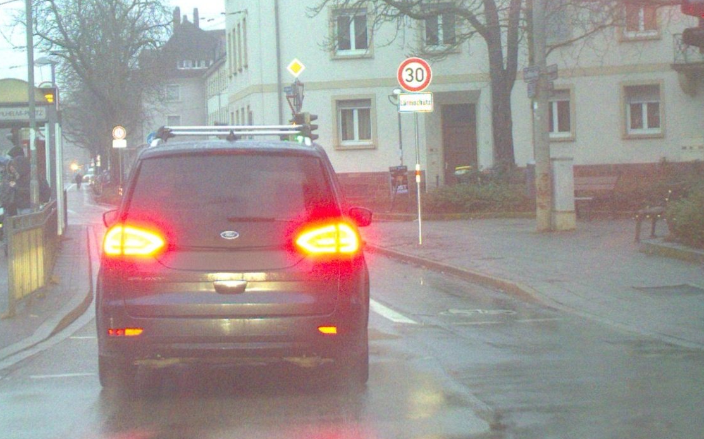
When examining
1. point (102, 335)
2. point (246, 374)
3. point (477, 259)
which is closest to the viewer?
point (246, 374)

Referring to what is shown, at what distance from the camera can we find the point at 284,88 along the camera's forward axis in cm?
7248

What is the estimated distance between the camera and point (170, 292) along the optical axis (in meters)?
13.6

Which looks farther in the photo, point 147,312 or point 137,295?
point 137,295

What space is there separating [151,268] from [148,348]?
2.68m

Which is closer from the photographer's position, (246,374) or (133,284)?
(246,374)

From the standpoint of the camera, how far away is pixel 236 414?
44.7ft

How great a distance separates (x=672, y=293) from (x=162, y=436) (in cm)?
1082

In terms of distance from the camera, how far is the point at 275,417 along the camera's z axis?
13.3 metres

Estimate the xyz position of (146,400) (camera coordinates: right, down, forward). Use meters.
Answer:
(-1.53, 1.34, 16.10)

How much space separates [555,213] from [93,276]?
23.6 m

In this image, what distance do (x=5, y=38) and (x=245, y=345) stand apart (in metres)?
3.95

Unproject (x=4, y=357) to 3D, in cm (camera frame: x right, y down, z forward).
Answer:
(-260, 102, 1617)

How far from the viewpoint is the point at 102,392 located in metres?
16.1

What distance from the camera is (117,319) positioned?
44.6ft

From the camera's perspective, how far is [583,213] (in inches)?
1541

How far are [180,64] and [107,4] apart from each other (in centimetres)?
293

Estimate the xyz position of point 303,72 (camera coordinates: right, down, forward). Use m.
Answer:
(-1.63, -4.91, 72.42)

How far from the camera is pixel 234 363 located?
13855 millimetres

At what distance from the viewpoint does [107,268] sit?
16.2m

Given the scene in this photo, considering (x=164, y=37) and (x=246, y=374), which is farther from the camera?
(x=164, y=37)

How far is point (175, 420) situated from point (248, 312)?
826 mm

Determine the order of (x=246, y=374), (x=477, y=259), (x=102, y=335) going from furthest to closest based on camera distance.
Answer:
(x=477, y=259), (x=102, y=335), (x=246, y=374)
